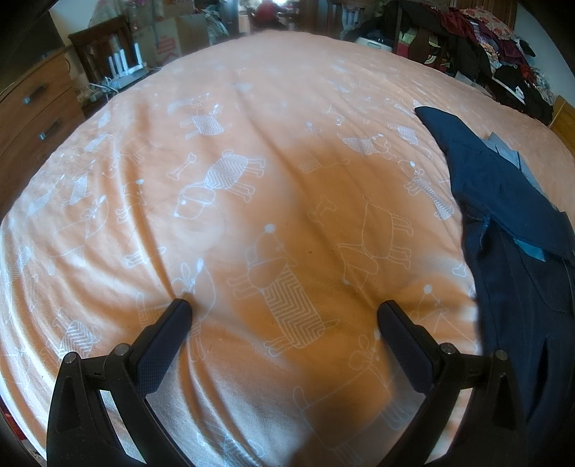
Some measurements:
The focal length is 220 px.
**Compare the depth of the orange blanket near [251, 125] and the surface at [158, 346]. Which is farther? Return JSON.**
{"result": "orange blanket near [251, 125]"}

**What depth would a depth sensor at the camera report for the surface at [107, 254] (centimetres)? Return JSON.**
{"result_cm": 9.4}

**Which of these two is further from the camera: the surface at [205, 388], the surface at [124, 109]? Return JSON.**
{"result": "surface at [124, 109]"}

